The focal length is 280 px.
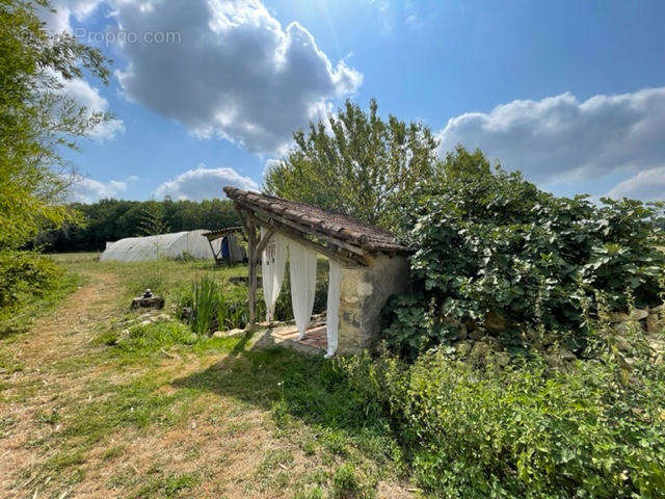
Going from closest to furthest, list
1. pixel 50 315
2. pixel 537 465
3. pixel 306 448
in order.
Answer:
pixel 537 465 < pixel 306 448 < pixel 50 315

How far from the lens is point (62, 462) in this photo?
2.51 metres

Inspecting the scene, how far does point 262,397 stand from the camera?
357cm

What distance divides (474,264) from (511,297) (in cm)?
76

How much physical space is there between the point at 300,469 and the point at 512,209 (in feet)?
15.2

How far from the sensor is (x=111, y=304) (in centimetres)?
813

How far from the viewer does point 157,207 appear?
979cm

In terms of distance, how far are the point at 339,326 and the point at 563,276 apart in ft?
10.4

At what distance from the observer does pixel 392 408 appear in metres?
2.92

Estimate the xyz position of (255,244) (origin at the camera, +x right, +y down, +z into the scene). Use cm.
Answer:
(-173, -10, 616)

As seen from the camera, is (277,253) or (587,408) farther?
(277,253)

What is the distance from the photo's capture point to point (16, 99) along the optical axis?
3752 mm

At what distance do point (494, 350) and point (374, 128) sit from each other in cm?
980

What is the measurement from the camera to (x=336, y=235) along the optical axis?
4320mm

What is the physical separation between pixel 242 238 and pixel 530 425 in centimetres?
1367

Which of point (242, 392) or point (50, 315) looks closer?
point (242, 392)

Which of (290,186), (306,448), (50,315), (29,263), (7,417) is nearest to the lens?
(306,448)

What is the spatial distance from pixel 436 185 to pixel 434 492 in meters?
4.97

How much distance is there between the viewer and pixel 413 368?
3191 millimetres

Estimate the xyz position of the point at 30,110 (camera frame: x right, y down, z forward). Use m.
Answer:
(-4.30, -1.98, 3.94)

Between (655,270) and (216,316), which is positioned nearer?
(655,270)

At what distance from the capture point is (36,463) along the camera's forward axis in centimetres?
252

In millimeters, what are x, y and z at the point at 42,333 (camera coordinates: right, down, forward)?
(-6129, 1765, 5832)
